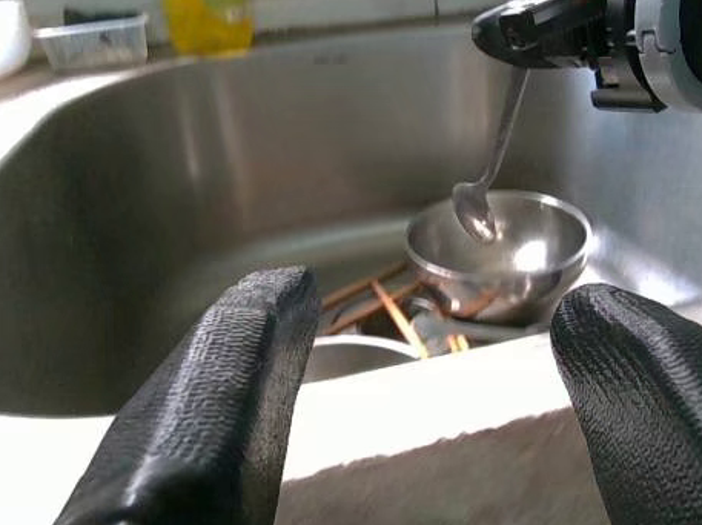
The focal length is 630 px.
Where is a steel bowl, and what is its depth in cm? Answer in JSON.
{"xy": [510, 281], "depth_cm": 45.8}
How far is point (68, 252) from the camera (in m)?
0.361
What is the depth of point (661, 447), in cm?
7.1
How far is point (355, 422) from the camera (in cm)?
12.9
